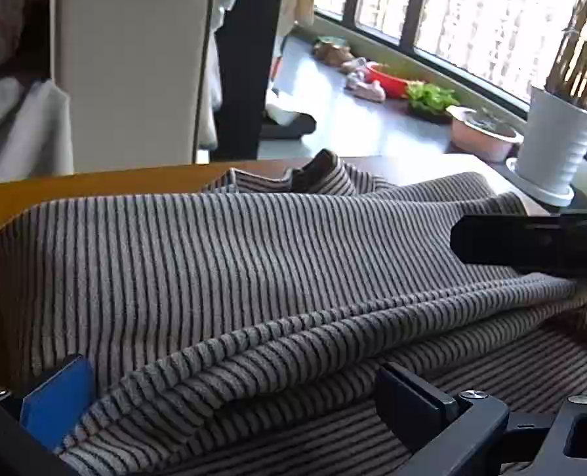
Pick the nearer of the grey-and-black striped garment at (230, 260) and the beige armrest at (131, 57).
The grey-and-black striped garment is nearer the lens.
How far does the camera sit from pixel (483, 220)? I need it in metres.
0.168 metres, roughly.
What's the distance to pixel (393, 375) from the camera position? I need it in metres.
Approximately 0.129 metres.
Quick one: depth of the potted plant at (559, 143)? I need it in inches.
Looks like 63.3 inches.
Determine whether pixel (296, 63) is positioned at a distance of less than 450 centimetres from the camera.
yes
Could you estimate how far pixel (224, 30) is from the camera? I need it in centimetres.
Looks like 120.3 centimetres.
